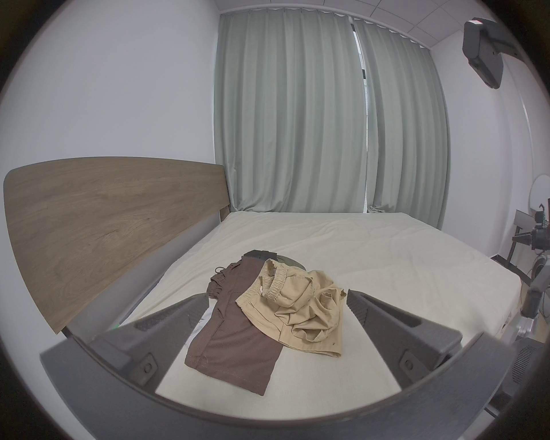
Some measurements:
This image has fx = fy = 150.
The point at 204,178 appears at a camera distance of 38.8 inches.
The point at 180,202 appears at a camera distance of 28.1 inches.
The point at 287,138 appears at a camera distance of 49.8 inches.
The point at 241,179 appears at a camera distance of 55.0 inches.
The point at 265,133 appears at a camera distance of 49.3 inches.
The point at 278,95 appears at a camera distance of 45.4 inches.
